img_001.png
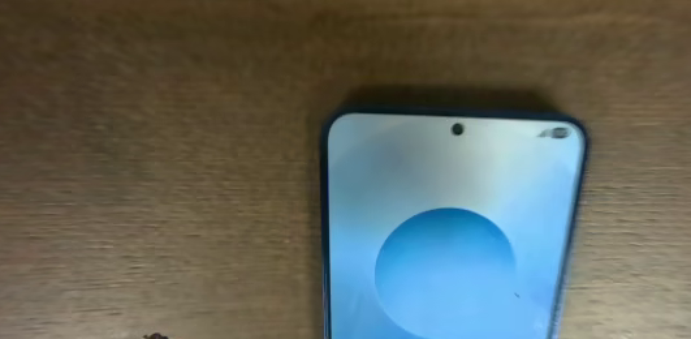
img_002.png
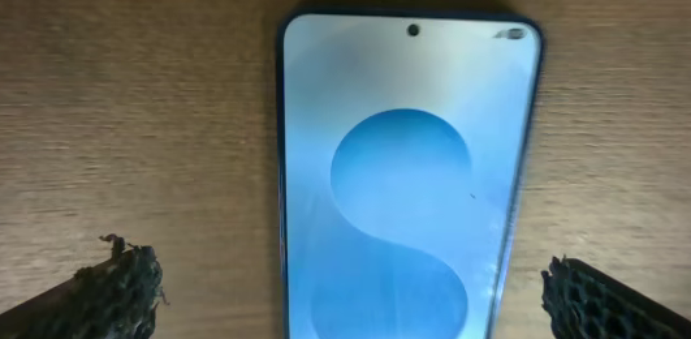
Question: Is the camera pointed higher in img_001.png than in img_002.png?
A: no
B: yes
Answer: B

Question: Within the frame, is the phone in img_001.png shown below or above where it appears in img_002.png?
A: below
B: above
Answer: A

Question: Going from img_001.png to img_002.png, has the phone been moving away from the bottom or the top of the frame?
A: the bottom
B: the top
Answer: A

